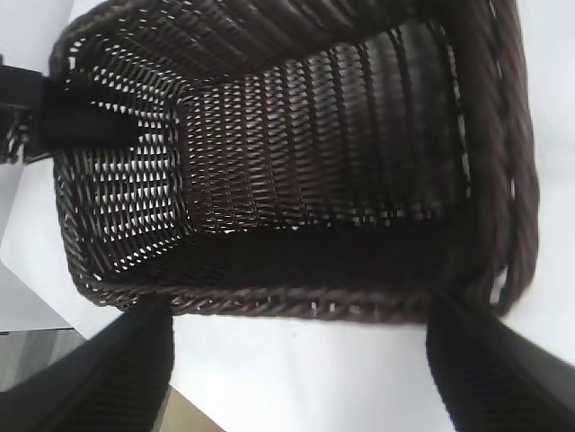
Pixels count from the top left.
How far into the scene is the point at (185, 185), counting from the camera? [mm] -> About 404 mm.
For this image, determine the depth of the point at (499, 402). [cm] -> About 8.3 cm.
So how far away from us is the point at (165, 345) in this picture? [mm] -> About 116 mm.
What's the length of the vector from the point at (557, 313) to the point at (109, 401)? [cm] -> About 27.0 cm.
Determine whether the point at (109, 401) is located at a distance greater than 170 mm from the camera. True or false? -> False.
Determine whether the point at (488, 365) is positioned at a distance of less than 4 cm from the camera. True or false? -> False.
